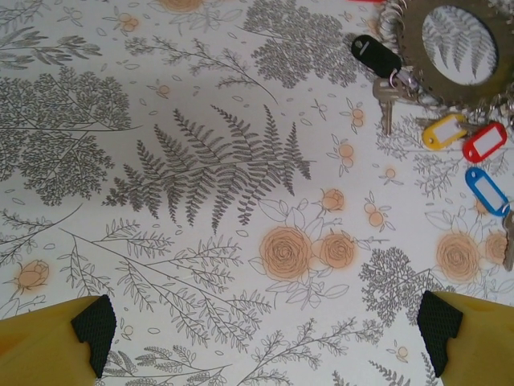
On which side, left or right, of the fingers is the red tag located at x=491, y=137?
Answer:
Right.
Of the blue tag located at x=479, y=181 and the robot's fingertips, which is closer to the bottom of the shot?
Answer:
The robot's fingertips.
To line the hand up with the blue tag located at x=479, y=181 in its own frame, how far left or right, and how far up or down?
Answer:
193 millimetres to the right and 39 millimetres down.
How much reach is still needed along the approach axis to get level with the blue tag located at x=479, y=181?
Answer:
Approximately 184 millimetres.
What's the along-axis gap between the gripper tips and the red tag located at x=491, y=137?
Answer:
Approximately 210 millimetres.
